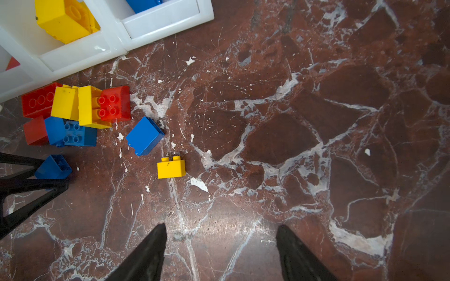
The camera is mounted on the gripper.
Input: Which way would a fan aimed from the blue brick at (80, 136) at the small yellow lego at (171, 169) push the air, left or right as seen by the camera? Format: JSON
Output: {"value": "right"}
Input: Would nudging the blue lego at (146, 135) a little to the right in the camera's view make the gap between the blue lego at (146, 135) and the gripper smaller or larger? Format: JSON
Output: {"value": "smaller"}
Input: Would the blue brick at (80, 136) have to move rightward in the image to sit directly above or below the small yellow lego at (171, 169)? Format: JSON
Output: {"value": "yes"}
